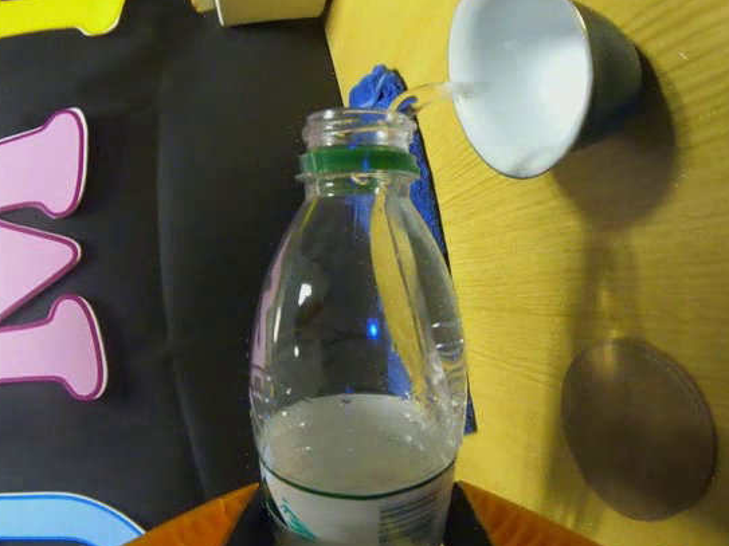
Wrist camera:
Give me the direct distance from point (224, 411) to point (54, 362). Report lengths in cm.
19.4 cm
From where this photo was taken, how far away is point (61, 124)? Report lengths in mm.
389 mm
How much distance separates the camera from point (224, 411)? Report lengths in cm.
42.3 cm
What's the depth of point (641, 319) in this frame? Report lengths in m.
0.144 m
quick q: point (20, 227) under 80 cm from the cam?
yes
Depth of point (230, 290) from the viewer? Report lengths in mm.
452 mm
